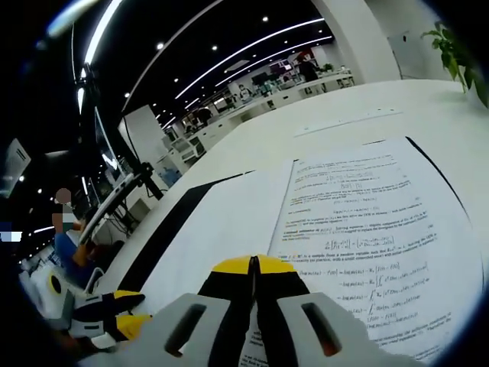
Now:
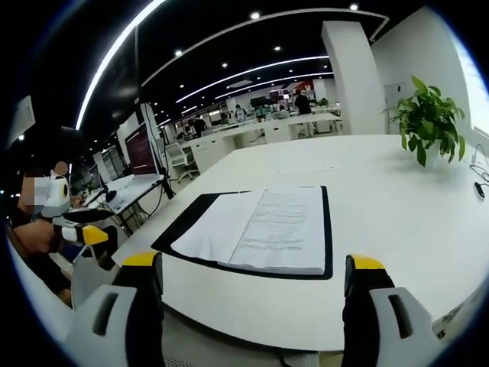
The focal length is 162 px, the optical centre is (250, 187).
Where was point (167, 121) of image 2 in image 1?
[173, 120]
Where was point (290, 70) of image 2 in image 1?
[285, 41]
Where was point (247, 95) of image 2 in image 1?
[248, 75]
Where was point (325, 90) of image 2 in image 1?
[325, 56]
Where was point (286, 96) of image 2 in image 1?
[288, 67]
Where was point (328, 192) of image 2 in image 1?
[419, 145]
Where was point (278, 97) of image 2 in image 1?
[280, 70]
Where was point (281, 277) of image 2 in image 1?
out of view
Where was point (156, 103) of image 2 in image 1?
[154, 104]
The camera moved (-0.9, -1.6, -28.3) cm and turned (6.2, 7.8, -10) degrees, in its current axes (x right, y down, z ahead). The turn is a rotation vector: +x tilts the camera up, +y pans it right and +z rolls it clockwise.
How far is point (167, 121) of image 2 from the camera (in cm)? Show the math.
Match in image 1: (173, 120)
Lens distortion: too large to triangulate
Depth ≈ 530.9 cm
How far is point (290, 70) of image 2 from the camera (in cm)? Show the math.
Match in image 1: (285, 41)
Lens distortion: too large to triangulate
Depth ≈ 511.2 cm
